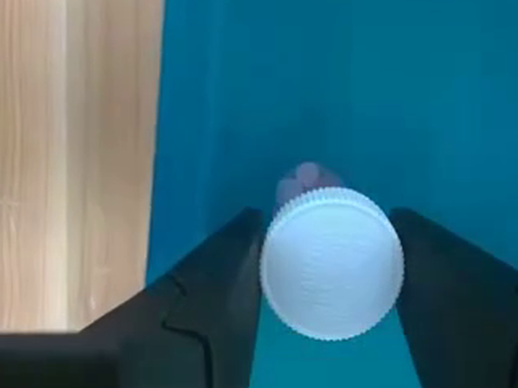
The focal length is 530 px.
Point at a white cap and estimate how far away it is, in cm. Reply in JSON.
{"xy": [333, 266], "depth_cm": 9.1}
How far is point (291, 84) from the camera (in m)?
0.167
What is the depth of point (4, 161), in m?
0.162
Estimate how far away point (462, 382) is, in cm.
7.4
